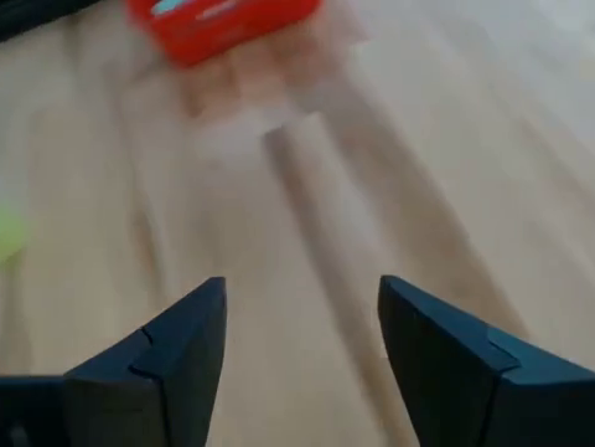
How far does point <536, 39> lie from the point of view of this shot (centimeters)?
29.0
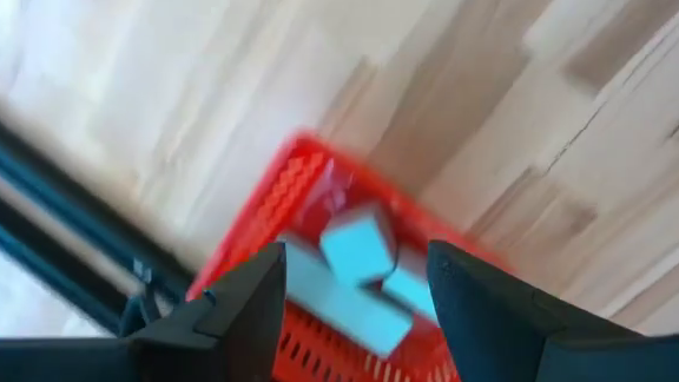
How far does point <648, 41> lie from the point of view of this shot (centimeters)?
17.2
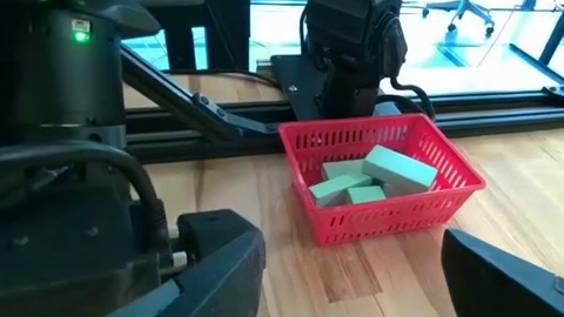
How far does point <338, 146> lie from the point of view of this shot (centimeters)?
37.6
